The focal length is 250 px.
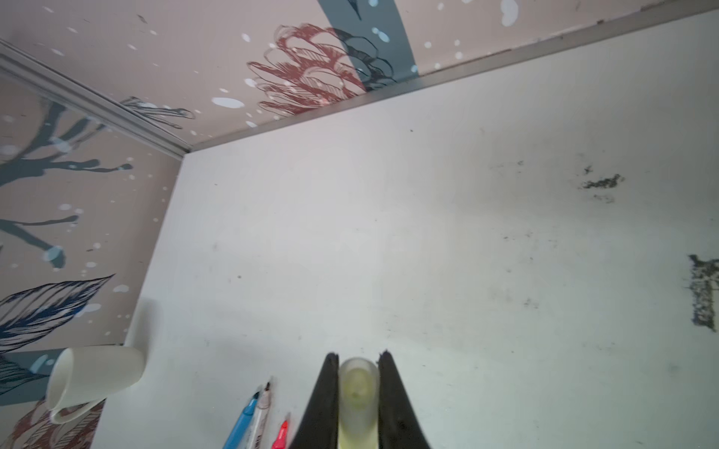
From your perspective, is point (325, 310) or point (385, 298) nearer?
point (385, 298)

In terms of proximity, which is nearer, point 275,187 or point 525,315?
point 525,315

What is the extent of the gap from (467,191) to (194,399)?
48.0cm

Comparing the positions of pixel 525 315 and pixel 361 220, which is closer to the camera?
pixel 525 315

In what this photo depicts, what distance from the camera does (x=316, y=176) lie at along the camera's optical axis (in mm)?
388

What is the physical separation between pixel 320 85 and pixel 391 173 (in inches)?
8.30

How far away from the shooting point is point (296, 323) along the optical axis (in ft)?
1.09

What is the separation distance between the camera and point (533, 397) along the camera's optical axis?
20.1cm

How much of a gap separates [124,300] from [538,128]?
83.8 centimetres

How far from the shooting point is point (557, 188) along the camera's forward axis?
231 millimetres

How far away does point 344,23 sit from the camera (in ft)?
1.06

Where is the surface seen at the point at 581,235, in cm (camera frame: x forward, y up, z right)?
(21.4, -1.1, 19.0)

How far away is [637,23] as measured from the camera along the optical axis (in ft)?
0.80

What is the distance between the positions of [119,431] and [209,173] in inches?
18.75

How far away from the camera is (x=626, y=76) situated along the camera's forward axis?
229mm

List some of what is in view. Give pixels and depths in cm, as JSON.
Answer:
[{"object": "white pen", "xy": [261, 412], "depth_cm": 30.6}]

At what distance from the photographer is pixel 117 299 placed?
1.885 feet

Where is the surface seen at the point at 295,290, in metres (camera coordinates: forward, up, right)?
(0.347, -0.088, -0.086)
